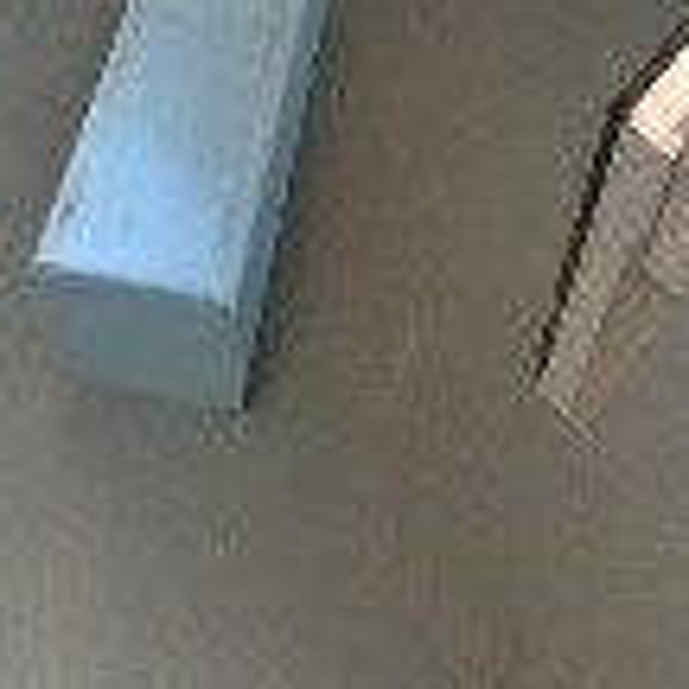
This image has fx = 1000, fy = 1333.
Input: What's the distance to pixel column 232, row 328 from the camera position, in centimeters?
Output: That's 18.5 centimeters.
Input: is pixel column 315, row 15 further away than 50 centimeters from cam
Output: No
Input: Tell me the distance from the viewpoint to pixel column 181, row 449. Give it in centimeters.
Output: Looks like 19.5 centimeters.
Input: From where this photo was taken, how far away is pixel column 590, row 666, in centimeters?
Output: It's 17.8 centimeters away.
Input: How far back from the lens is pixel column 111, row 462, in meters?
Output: Somewhere near 0.193 meters.
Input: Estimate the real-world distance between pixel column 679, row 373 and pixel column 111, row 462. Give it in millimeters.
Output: Looks like 116 millimeters.
